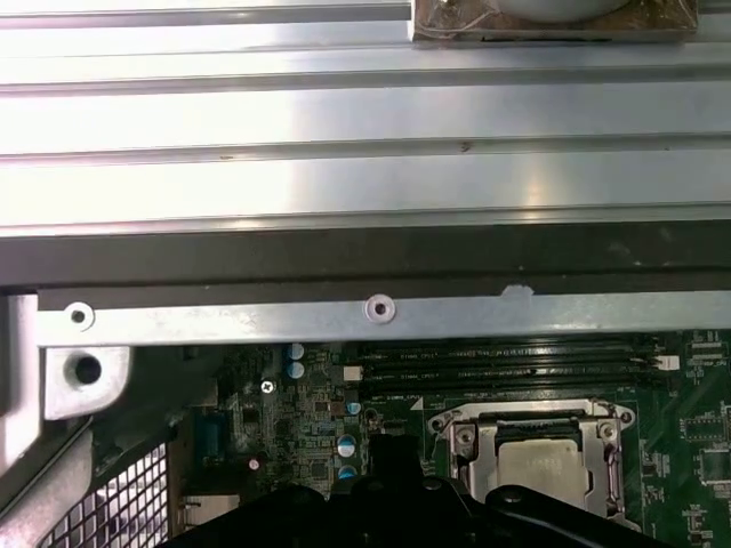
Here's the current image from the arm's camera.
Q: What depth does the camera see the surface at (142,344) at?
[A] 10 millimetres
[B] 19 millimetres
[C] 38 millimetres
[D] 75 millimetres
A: [D]
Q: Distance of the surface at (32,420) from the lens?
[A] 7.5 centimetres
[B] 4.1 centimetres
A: [A]
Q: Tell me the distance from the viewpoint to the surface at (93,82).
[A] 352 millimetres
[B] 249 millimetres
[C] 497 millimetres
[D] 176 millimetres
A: [B]
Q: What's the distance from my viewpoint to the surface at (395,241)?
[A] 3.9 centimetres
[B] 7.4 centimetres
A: [B]
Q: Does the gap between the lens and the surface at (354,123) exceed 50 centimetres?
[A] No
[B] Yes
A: [A]
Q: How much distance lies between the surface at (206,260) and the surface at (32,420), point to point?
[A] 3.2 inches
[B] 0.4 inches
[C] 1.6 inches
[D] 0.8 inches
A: [C]
